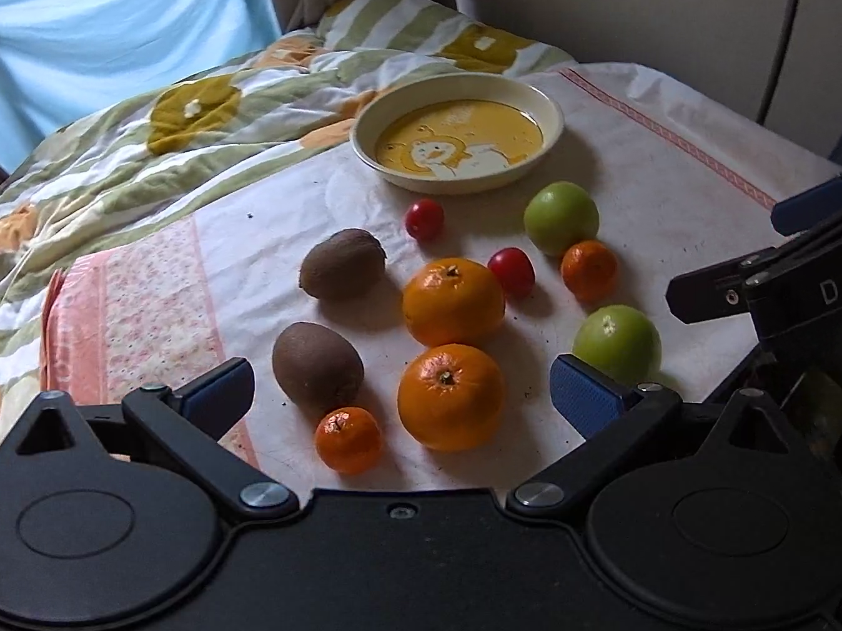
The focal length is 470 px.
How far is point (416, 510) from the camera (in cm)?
6.1
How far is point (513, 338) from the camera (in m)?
0.29
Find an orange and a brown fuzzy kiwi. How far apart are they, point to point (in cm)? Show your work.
Orange: pixel (449, 401), depth ≈ 22.5 cm
Brown fuzzy kiwi: pixel (345, 265), depth ≈ 31.5 cm
Offset across the image ≈ 9.0 cm
Depth offset = 31.5 − 22.5 = 9.0 cm
Distance = √(offset across the image² + depth offset²) = √(9.0² + 9.0²) = 12.7 cm
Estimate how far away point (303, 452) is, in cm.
25.7
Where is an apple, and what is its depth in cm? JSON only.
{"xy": [560, 215], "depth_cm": 30.4}
